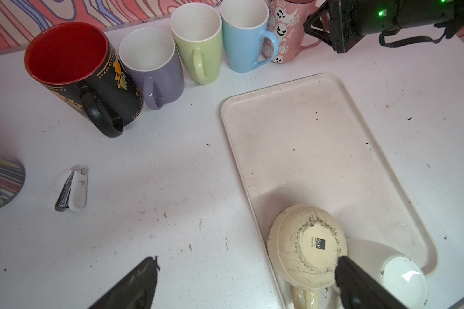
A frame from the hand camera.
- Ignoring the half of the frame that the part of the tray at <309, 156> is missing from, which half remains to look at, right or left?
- right
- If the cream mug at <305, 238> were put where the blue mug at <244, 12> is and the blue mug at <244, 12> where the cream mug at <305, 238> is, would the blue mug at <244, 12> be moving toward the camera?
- yes
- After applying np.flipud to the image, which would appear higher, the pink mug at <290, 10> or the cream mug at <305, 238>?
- the cream mug
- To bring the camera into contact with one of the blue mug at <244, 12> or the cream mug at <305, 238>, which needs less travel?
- the cream mug
